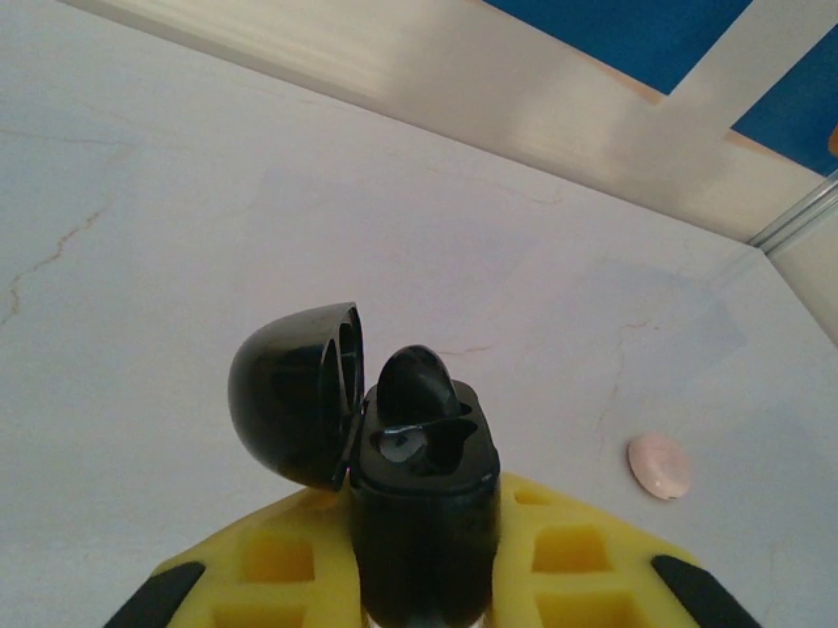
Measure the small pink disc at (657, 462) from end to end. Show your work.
Real span: about 4.8 cm
Opposite edges: (647, 431), (670, 498)
Span in pixels = sqrt((670 - 647)^2 + (498 - 431)^2) = 71 px
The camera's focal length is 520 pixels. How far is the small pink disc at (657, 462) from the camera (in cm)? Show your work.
Distance = focal length * real span / span in pixels = 520 * 4.8 / 71 = 35.2 cm
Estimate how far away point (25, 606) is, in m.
0.185
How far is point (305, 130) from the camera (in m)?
0.450
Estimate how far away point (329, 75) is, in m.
0.515
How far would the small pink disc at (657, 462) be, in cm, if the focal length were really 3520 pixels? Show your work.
Distance = focal length * real span / span in pixels = 3520 * 4.8 / 71 = 238.0 cm
